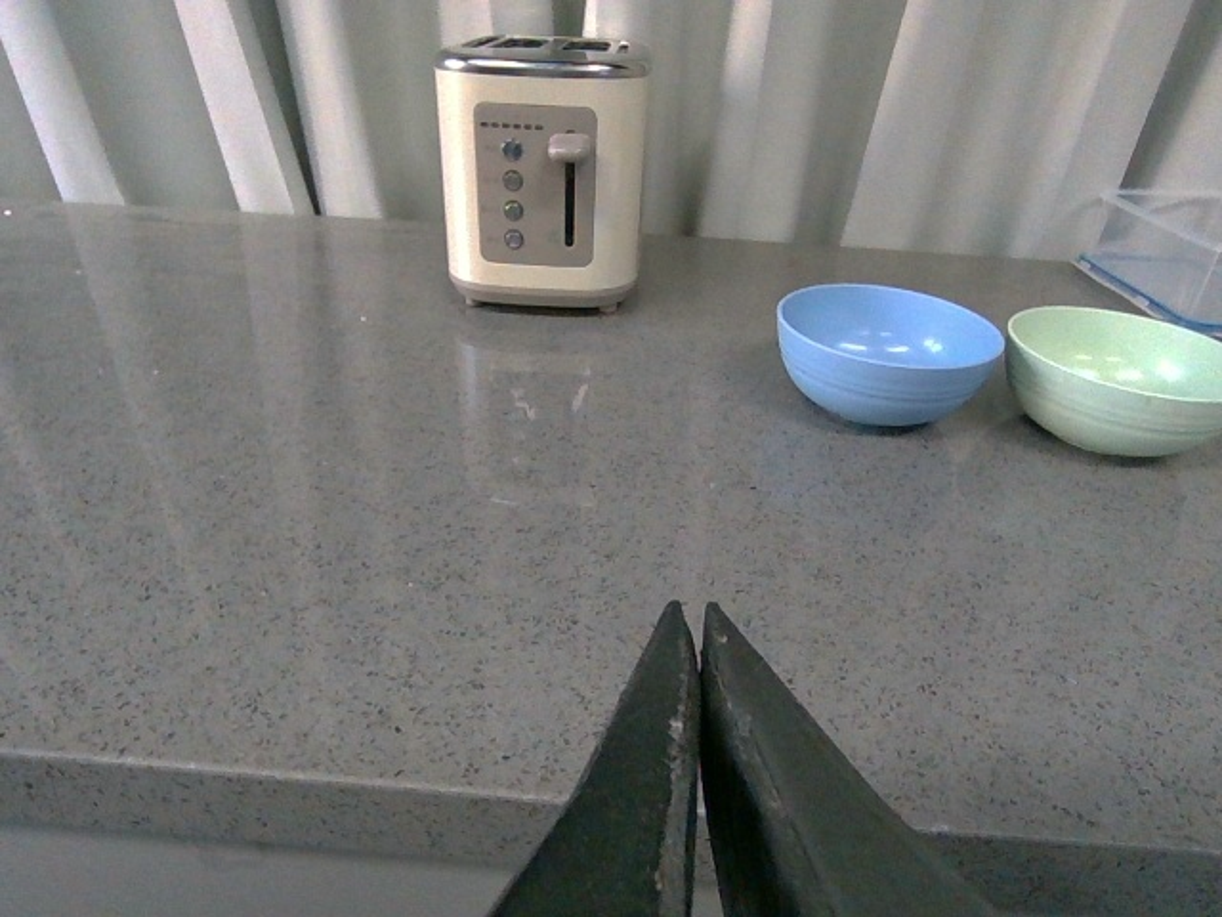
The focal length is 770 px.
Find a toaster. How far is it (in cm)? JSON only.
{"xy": [541, 115], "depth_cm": 50.3}
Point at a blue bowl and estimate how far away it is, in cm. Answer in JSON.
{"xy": [940, 348], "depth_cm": 48.6}
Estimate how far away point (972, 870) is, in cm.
24.1
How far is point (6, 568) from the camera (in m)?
0.327
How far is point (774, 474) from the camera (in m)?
0.411
